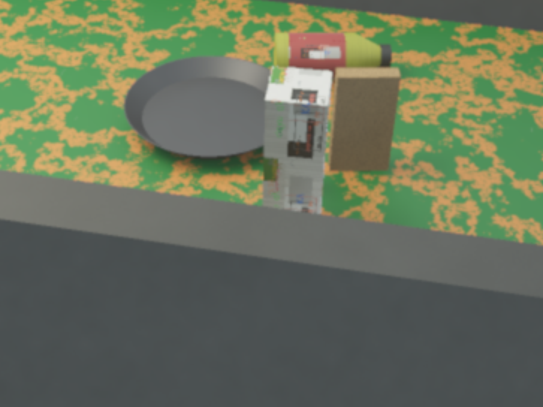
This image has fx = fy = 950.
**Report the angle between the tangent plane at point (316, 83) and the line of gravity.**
Approx. 90 deg

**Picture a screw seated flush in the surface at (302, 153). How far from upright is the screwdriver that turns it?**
Approx. 90 deg

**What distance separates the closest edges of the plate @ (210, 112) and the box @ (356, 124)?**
Approx. 53 mm

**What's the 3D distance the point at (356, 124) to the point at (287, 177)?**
Approx. 140 mm

